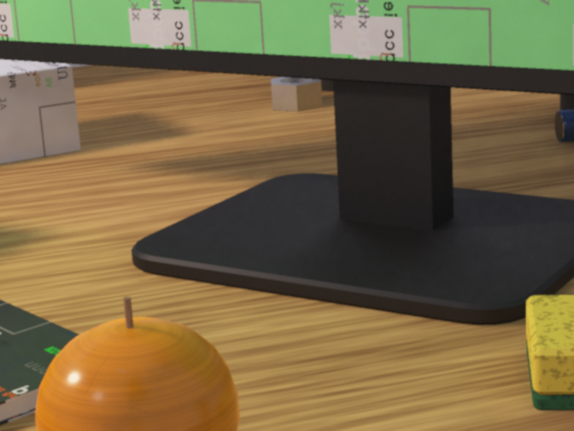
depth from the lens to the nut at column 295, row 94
1.017 metres
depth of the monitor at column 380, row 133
0.684 metres
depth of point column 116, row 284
0.663 metres
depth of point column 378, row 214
0.698 metres
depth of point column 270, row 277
0.633 metres
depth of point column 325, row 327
0.590 metres
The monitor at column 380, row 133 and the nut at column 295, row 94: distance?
0.340 metres
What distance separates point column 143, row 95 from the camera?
1.117 metres
